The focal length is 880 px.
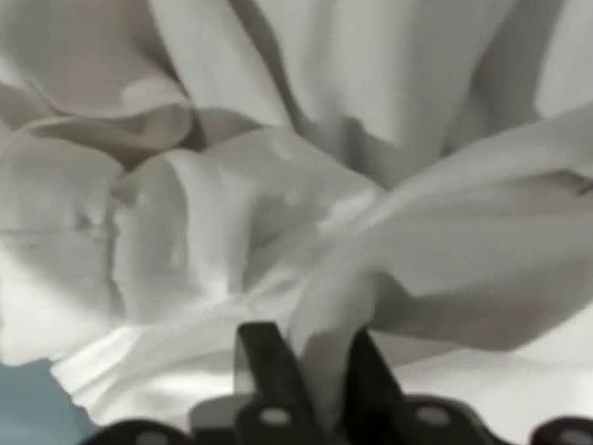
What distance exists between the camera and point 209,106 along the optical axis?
24.4cm

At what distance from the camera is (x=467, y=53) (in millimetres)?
247

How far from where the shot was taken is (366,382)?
14.9 centimetres

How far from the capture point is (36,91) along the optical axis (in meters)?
0.232

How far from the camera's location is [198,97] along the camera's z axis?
243mm

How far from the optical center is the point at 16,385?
0.448 m

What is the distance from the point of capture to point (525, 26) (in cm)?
24.9

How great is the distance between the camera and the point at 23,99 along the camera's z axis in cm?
23.3
